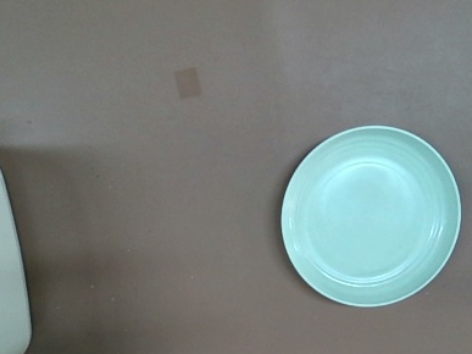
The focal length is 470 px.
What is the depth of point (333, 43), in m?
0.504
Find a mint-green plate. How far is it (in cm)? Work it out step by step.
Location: (370, 204)
Opposite edges: (371, 126), (371, 305)
Span in the image = 305 - 126 = 179 px
Physical span ≈ 19.9 cm
Distance from the camera = focal length × physical span / span in the image = 470 × 19.9 / 179 = 52.3 cm
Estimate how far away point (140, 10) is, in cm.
49.2
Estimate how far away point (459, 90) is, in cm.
51.9
